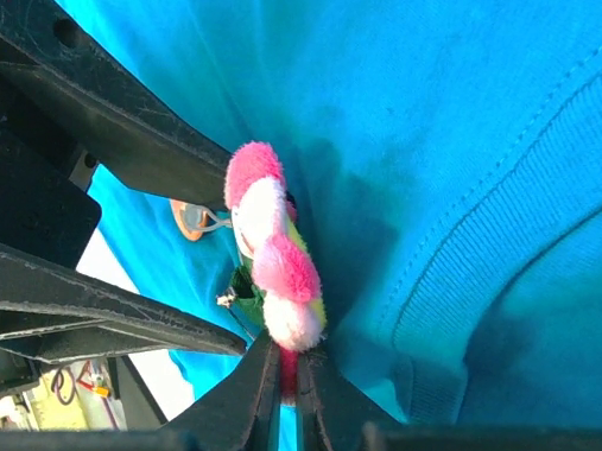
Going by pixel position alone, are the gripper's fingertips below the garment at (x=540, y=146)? Yes
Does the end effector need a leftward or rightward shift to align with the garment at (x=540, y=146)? Right
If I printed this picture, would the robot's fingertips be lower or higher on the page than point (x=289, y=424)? Higher
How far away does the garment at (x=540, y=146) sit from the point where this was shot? Around 8.9 cm
